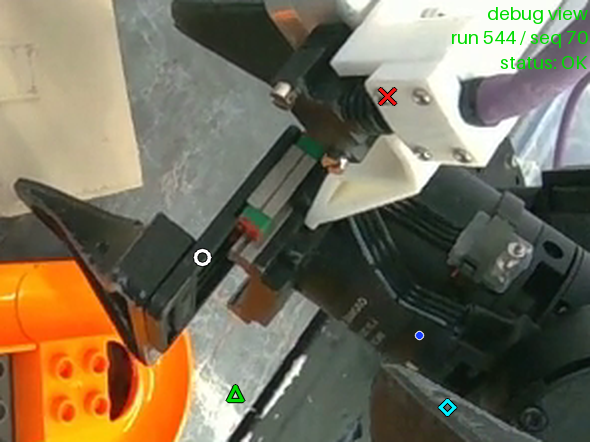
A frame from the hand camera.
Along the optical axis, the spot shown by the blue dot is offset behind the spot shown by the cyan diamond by 11.5 cm.
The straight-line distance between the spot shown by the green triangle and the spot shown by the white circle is 22.9 cm.
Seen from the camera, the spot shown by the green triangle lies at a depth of 42.5 cm.
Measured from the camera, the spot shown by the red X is 16.5 cm away.
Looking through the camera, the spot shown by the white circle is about 20.9 cm away.
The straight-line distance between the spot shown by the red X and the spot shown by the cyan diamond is 6.4 cm.
